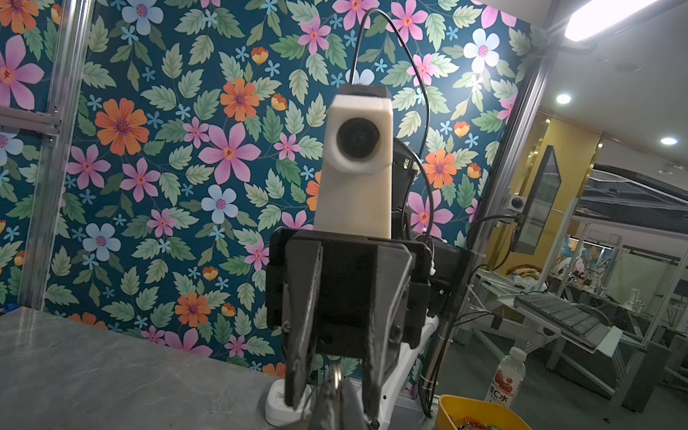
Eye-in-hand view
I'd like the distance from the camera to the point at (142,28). Approx. 67.5 centimetres.
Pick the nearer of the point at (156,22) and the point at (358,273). The point at (358,273).
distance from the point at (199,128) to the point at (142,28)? Approx. 22.9 centimetres.
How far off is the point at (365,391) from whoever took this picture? Approx. 11.1 centimetres.
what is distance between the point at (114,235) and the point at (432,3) Approx. 91.6 centimetres.
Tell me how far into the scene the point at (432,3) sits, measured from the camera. Approx. 70.7 centimetres.
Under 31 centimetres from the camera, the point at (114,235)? No.
